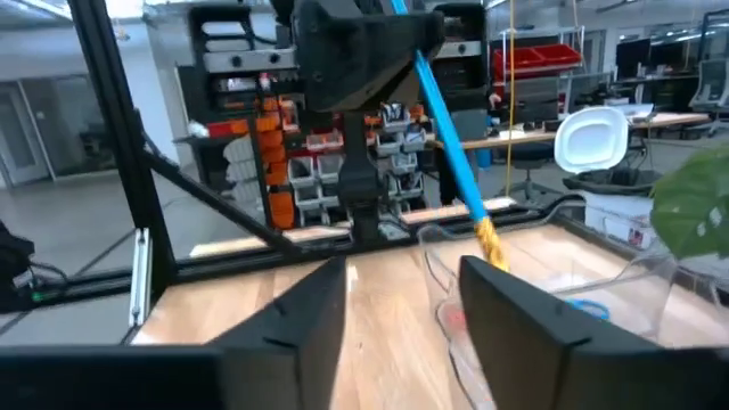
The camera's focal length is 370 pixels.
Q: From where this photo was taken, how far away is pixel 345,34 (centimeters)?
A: 18.4 centimeters
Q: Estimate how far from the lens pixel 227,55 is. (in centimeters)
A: 19.1 centimeters
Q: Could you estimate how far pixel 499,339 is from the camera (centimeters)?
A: 8.1 centimeters
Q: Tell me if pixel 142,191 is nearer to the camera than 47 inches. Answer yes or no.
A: yes
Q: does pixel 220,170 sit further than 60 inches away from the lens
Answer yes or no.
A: yes
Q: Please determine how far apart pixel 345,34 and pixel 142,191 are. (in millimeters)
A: 522 millimeters
